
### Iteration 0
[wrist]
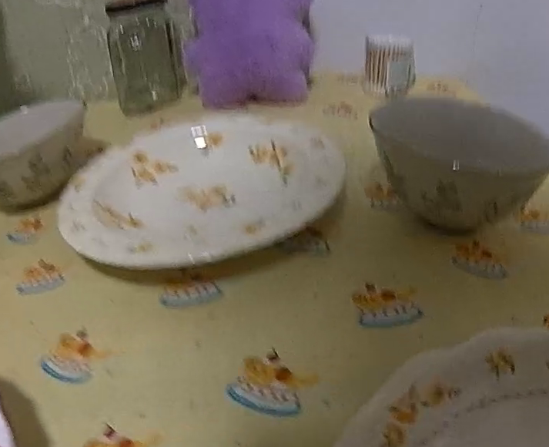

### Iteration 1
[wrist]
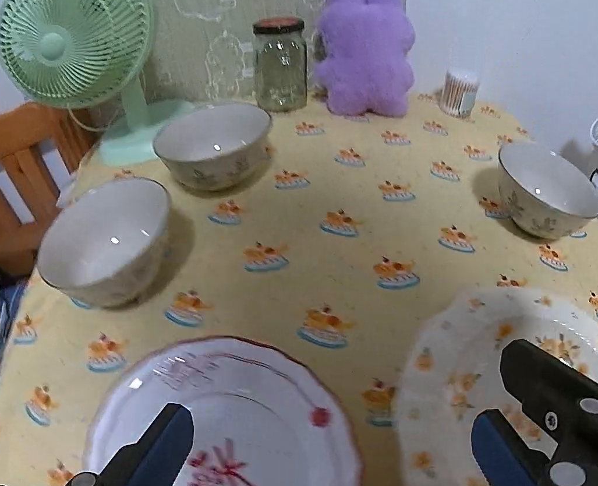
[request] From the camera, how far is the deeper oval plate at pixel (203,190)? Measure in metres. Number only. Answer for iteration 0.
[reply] 0.371
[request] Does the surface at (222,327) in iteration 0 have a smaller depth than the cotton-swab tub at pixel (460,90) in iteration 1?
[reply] Yes.
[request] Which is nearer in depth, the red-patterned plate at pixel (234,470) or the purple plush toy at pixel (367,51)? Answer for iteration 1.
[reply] red-patterned plate
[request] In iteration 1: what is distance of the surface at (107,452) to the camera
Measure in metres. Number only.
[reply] 0.182
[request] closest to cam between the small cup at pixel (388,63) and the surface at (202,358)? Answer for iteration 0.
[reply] surface at (202,358)
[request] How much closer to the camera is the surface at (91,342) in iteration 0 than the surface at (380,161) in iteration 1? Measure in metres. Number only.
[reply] 0.172
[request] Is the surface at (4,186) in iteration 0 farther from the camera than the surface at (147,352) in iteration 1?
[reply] Yes.
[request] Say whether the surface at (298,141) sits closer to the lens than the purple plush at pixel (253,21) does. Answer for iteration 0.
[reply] Yes.
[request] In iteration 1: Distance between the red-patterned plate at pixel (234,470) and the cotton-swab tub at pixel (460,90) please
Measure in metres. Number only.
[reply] 0.578
